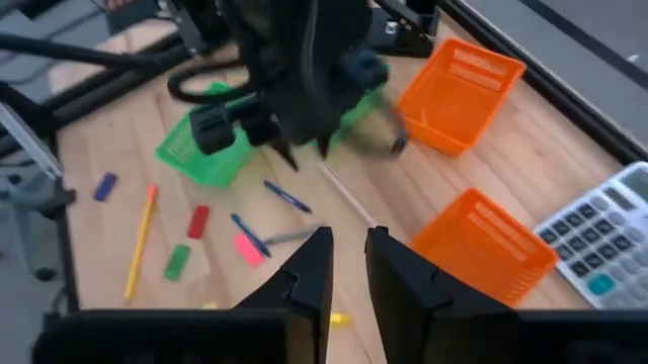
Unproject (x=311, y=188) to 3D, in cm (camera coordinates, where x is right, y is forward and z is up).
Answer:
(-1.5, 47.4, -0.5)

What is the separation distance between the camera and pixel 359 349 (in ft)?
1.238

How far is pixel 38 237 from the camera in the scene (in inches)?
62.18

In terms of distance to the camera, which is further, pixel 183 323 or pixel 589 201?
pixel 589 201

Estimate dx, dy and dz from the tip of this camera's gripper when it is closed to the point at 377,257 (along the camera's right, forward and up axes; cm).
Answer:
(0.5, -2.0, -0.1)

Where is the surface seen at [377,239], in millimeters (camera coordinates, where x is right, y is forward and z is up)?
(16, 95, -16)

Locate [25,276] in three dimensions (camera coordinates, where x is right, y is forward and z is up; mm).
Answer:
(-1366, 1503, -424)

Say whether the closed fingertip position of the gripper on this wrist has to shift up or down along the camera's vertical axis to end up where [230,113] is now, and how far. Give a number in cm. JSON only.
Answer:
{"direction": "up", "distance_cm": 8.3}

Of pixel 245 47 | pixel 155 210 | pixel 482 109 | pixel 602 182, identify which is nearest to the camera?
pixel 245 47

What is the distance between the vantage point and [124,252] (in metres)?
0.489

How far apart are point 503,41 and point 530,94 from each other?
3.71 inches

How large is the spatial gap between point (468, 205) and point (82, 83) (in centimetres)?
72.9

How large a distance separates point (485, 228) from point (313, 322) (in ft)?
1.286

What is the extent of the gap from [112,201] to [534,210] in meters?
0.619

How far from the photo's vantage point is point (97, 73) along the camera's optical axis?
0.644m

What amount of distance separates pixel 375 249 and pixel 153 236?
19.08 inches

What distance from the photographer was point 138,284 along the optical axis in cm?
46.3

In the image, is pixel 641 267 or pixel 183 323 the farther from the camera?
pixel 641 267

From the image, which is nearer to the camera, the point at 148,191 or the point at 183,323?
the point at 183,323

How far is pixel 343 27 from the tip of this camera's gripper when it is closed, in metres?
0.141

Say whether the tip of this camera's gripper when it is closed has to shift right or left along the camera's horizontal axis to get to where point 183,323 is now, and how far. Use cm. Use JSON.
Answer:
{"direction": "left", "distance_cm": 2.5}

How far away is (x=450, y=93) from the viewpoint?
494 millimetres

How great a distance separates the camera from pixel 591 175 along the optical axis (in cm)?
40.9

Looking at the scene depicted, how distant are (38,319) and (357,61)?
5.921 feet

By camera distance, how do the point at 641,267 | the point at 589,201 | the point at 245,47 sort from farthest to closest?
the point at 589,201 > the point at 641,267 > the point at 245,47

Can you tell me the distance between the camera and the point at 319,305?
0.199ft

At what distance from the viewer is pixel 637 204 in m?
0.359
